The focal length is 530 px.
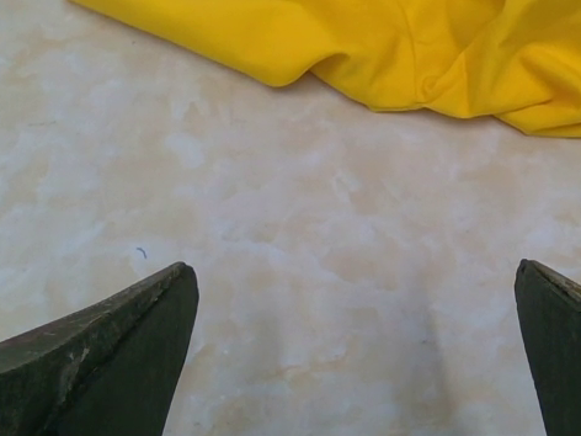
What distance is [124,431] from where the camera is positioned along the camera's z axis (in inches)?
4.37

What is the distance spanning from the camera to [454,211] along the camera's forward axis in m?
0.24

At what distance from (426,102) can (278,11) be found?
0.09 meters

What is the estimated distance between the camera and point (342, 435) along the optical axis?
19.4 centimetres

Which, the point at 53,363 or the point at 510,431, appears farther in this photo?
the point at 510,431

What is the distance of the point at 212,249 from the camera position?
238 mm

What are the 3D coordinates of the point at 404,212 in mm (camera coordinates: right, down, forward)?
(53, -3, 241)

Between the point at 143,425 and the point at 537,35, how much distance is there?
0.23 metres

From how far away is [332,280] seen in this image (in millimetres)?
226

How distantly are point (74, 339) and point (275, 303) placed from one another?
131mm

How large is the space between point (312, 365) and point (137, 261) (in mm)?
87

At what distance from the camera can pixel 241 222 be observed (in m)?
0.24

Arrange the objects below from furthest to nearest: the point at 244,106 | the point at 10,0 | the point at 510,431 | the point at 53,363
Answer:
the point at 10,0 > the point at 244,106 > the point at 510,431 > the point at 53,363

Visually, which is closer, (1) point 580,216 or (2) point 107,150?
(1) point 580,216

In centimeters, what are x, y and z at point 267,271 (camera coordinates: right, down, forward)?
(-0.9, 2.2, 23.0)

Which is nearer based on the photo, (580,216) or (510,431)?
(510,431)

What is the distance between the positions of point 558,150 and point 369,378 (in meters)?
0.15

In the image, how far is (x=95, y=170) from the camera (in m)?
0.26

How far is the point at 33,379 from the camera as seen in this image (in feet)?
0.27

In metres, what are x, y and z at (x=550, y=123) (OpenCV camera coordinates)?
(0.129, -0.047, 0.248)

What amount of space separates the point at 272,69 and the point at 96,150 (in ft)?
0.31

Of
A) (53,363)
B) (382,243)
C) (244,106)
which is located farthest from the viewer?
(244,106)

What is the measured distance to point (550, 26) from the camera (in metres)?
0.23
